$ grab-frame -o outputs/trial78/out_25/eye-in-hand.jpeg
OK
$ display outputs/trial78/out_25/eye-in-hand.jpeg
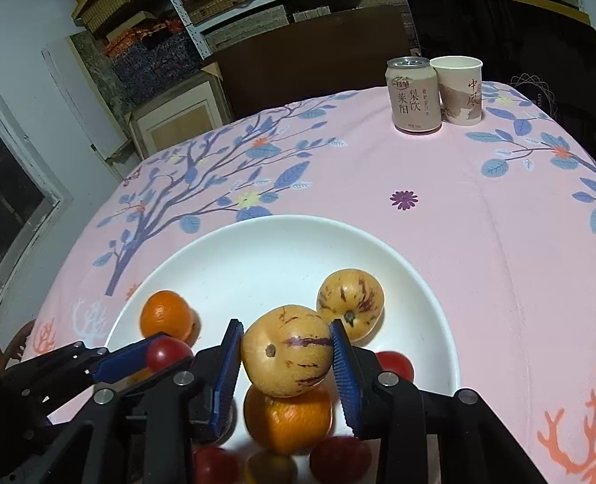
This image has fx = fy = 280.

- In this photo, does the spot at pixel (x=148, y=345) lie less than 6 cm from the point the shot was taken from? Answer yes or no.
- No
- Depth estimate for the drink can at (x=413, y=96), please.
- 27.0 cm
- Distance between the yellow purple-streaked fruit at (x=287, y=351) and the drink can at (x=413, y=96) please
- 30.6 cm
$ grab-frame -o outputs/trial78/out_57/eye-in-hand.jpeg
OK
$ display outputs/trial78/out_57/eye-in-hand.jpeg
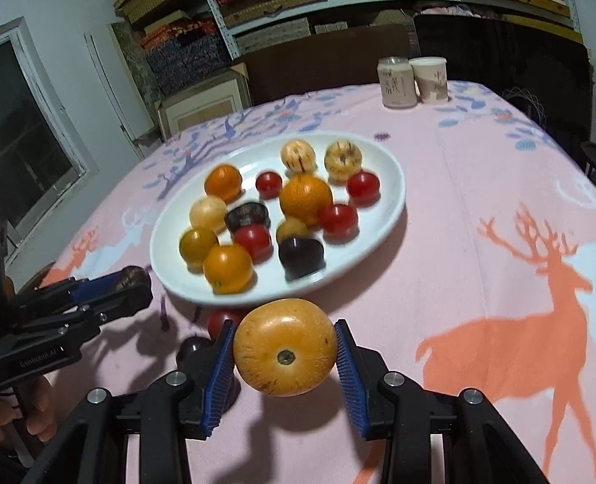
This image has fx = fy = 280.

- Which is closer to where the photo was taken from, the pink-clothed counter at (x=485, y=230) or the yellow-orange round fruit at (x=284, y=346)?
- The yellow-orange round fruit
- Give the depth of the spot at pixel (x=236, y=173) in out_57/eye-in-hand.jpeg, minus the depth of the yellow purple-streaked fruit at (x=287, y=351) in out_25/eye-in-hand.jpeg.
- 20.3 cm
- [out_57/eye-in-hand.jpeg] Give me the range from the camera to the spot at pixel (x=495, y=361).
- 12.2 cm
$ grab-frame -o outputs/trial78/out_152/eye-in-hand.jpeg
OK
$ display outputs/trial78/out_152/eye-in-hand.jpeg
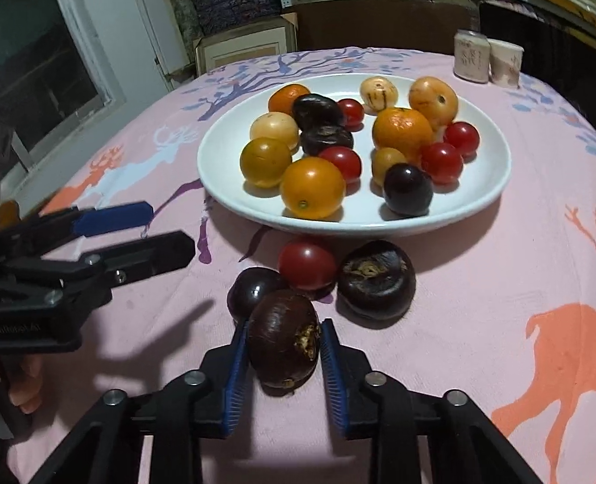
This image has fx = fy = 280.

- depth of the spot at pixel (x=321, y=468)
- 8.7 cm
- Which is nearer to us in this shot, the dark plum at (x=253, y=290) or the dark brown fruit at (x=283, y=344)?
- The dark brown fruit
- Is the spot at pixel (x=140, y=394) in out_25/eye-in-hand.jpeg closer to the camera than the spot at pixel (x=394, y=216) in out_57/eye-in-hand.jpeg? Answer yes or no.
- Yes
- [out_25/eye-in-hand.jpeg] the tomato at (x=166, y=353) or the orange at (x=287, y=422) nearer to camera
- The orange
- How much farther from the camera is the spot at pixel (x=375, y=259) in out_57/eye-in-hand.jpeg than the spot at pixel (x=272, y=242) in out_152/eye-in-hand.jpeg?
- 3.4 cm
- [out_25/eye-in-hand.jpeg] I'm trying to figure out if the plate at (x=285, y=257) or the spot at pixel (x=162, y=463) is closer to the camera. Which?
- The spot at pixel (x=162, y=463)
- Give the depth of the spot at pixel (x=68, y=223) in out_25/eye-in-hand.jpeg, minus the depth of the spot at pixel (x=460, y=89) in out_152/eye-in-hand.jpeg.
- 69.5 cm
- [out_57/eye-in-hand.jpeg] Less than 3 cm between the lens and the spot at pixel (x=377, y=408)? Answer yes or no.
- No
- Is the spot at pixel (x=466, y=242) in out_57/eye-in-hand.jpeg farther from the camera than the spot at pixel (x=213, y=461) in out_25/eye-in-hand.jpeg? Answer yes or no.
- Yes
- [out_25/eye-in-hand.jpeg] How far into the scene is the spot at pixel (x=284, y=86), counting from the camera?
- 107.9 cm
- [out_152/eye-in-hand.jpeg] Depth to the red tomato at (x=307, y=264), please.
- 13.5 cm
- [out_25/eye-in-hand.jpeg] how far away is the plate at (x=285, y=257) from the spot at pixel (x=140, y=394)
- 16.0 cm
